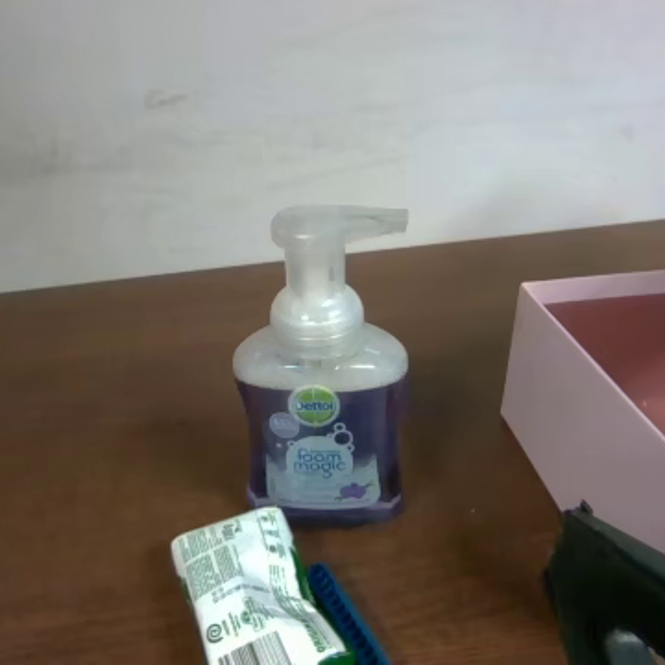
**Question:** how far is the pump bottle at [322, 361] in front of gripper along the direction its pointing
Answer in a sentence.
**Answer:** Ignoring sideways offset, the pump bottle at [322, 361] is ahead of the fingertips along the gripper's pointing direction by 0.162 m.

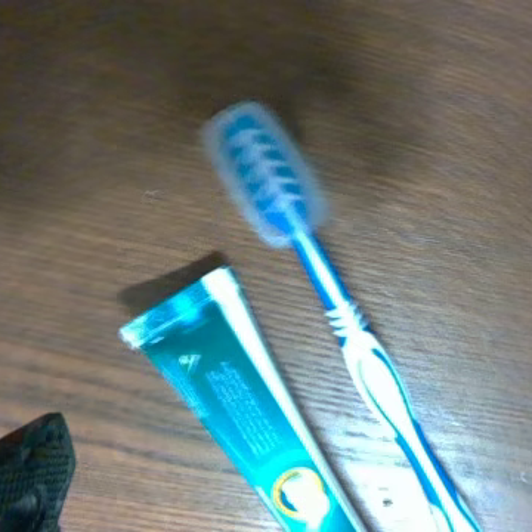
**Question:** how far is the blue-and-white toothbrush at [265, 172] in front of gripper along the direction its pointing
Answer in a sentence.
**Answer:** Ignoring sideways offset, the blue-and-white toothbrush at [265, 172] is ahead of the fingertips along the gripper's pointing direction by 0.046 m.

